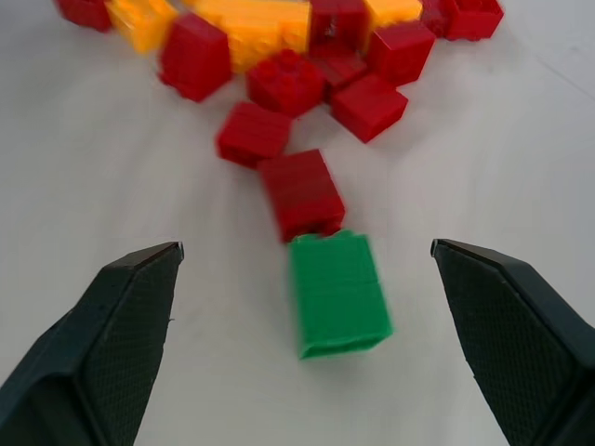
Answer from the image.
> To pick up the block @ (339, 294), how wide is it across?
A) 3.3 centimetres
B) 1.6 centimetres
A)
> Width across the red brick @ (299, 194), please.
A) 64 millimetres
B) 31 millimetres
B)
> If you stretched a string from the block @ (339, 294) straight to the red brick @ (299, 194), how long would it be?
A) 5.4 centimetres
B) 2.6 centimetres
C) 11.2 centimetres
A)
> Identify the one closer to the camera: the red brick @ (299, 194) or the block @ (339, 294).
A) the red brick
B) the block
B)
